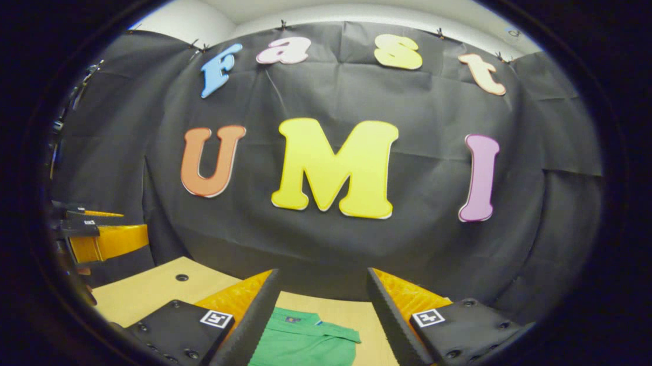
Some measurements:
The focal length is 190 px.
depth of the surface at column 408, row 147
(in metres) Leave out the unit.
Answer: 0.496
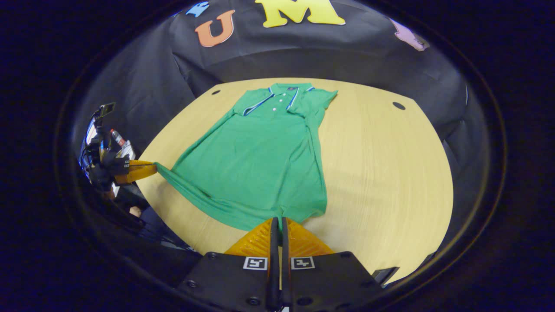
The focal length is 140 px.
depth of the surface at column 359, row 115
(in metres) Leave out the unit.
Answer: 0.319
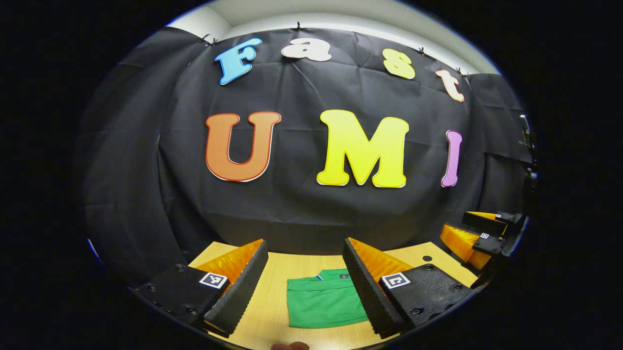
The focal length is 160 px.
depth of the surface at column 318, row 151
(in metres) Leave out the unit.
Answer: 0.522
